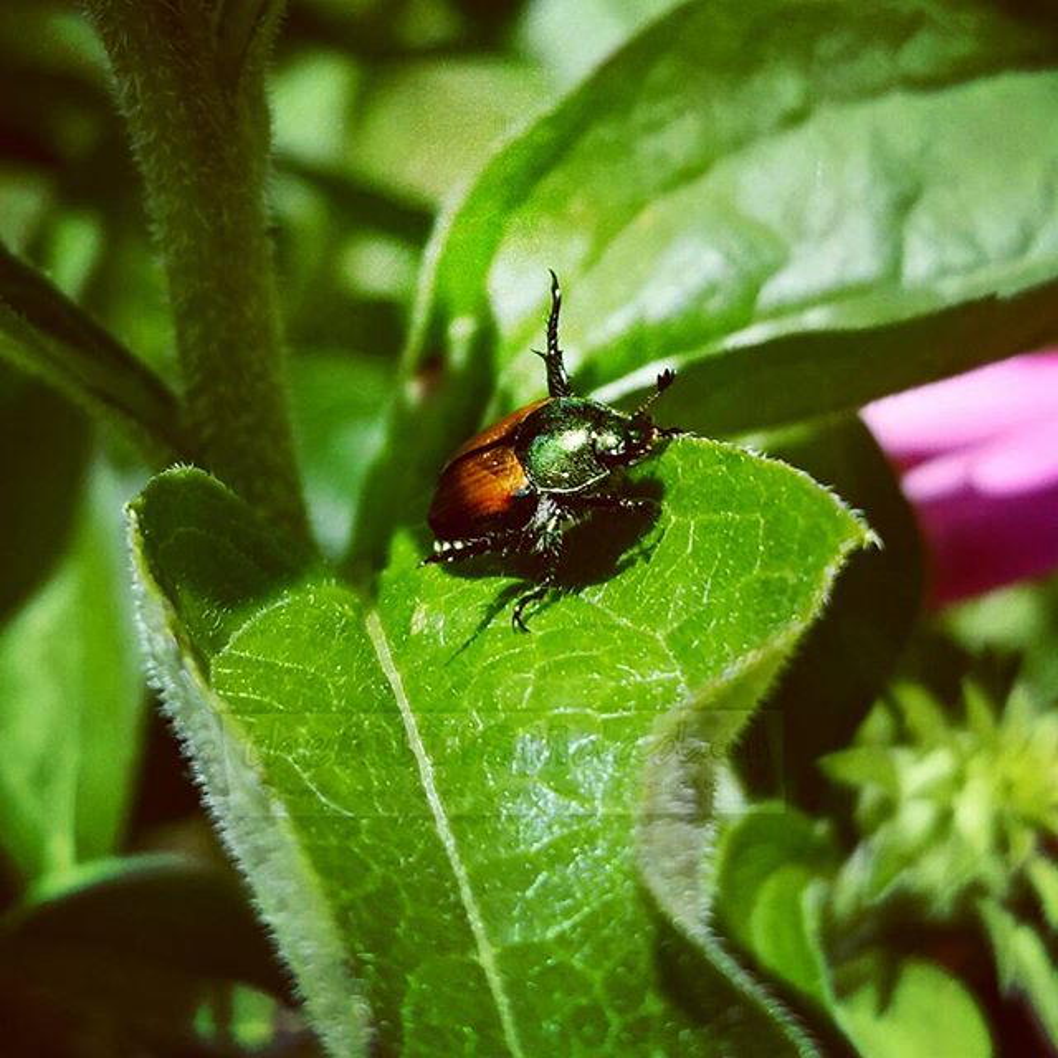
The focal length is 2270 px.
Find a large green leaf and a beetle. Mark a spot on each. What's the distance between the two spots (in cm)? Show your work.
Large green leaf: pixel (490, 757), depth ≈ 8.8 cm
Beetle: pixel (541, 473), depth ≈ 10.5 cm
Gap across the image ≈ 1.2 cm
Depth gap = 10.5 − 8.8 = 1.7 cm
Distance = √(gap across the image² + depth gap²) = √(1.2² + 1.7²) = 2.1 cm
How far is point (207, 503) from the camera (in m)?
0.094
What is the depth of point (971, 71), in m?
0.121
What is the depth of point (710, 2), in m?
0.112
